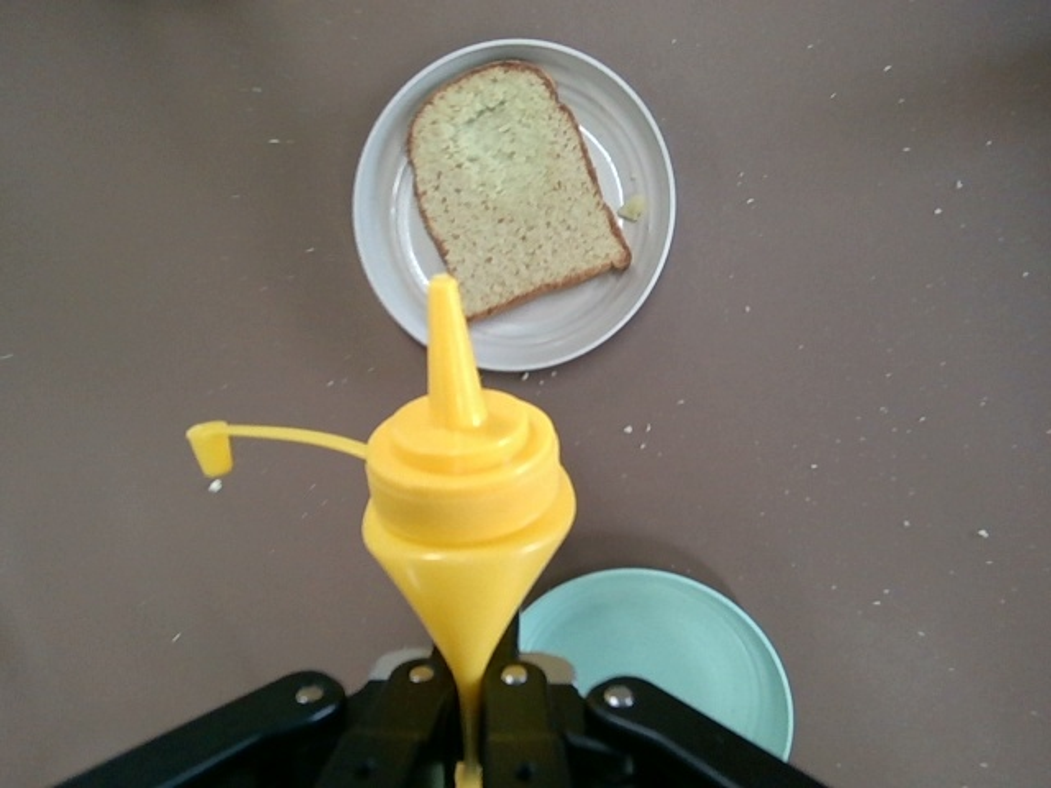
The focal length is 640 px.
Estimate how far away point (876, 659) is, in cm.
41.2
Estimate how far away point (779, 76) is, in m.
0.385
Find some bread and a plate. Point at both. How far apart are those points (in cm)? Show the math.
Bread: pixel (519, 222), depth ≈ 38.9 cm
Plate: pixel (651, 624), depth ≈ 42.0 cm
Offset in the image plane ≈ 27.2 cm
Depth offset = 42.0 - 38.9 = 3.1 cm
Straight-line distance = √(offset in the image plane² + depth offset²) = √(27.2² + 3.1²) = 27.4 cm
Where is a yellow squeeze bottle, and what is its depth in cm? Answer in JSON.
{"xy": [472, 504], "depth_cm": 11.3}
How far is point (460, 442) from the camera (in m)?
0.115
